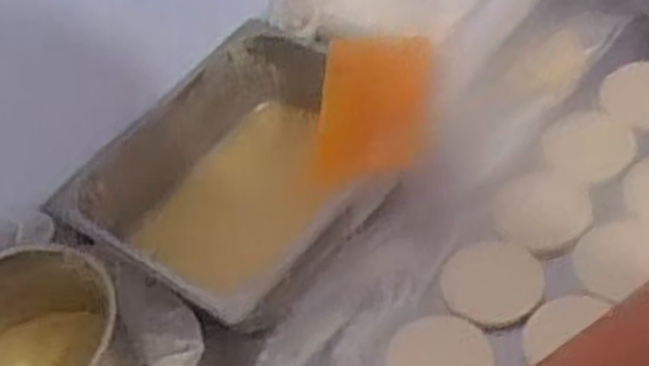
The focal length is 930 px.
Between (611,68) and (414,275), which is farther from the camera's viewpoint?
(611,68)

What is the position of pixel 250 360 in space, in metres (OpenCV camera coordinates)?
(-0.070, 0.169, 0.878)

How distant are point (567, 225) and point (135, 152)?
45.6 centimetres

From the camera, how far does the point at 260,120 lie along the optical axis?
103.5 cm

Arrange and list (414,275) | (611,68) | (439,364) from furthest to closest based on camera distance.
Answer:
(611,68) > (414,275) > (439,364)

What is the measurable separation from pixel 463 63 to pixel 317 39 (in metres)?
0.178

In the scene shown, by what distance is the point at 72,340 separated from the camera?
916mm

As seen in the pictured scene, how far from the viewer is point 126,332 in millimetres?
866

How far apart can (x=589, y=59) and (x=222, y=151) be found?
43.7 centimetres

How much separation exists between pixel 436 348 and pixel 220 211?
32.9 cm

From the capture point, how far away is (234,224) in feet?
3.482

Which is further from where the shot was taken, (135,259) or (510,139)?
(510,139)

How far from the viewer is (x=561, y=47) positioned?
3.539ft

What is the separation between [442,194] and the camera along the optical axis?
0.950 metres

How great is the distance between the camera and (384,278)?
0.922m

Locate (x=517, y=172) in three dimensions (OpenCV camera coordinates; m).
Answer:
(0.201, -0.011, 0.960)

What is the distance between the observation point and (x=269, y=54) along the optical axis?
3.442 feet

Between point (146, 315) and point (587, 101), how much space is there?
0.523 meters

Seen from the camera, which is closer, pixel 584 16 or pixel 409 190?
pixel 409 190

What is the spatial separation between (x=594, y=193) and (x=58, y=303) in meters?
0.543

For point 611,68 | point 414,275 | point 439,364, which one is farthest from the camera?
point 611,68

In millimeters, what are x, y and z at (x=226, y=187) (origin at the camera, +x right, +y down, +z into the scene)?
(-109, 5, 1040)

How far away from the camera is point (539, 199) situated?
940mm
